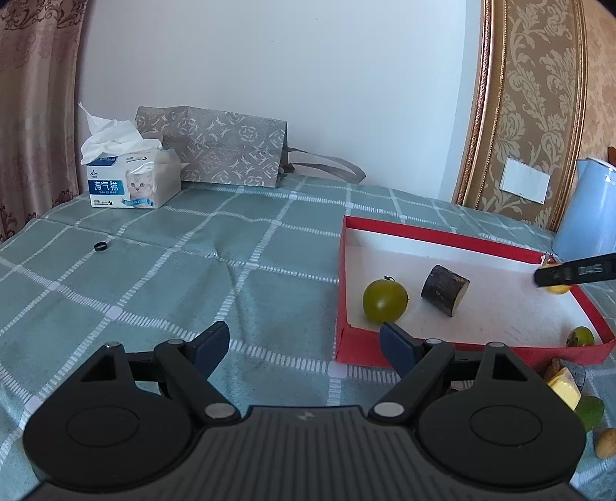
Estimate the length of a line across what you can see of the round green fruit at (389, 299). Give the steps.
Actual size ≈ 3.6 cm
Endpoints: (362, 305), (408, 295)
Apparent size = √((408 − 362)² + (305 − 295)²) = 47 px
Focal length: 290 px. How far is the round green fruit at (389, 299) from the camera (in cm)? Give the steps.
Depth = focal length × actual size ÷ apparent size = 290 × 3.6 ÷ 47 = 22.2 cm
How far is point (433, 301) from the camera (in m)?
0.237
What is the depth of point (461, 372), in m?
0.084
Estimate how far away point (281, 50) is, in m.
0.613
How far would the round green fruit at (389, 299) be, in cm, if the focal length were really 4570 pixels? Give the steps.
Depth = focal length × actual size ÷ apparent size = 4570 × 3.6 ÷ 47 = 350.0 cm
